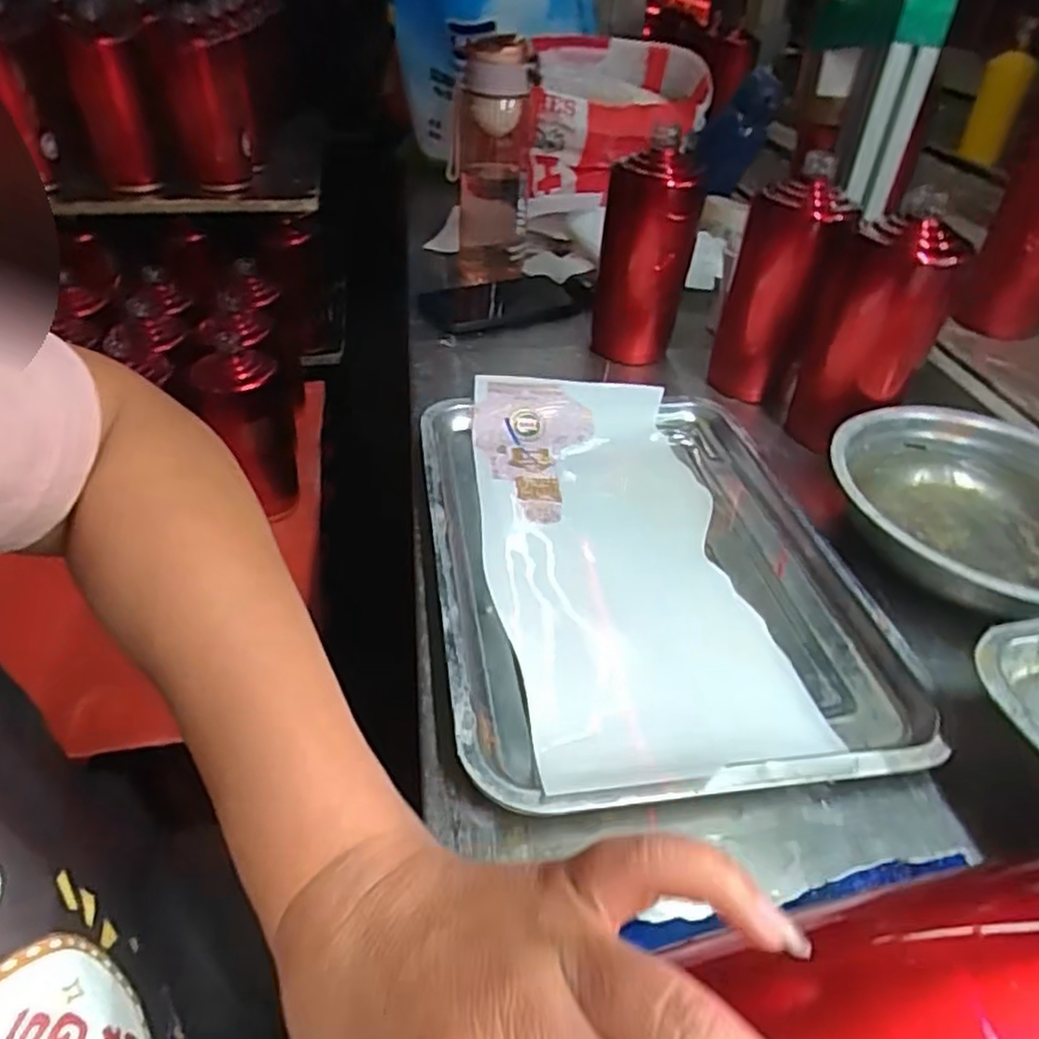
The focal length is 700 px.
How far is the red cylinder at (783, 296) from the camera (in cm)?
59.1
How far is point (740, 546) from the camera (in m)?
0.440
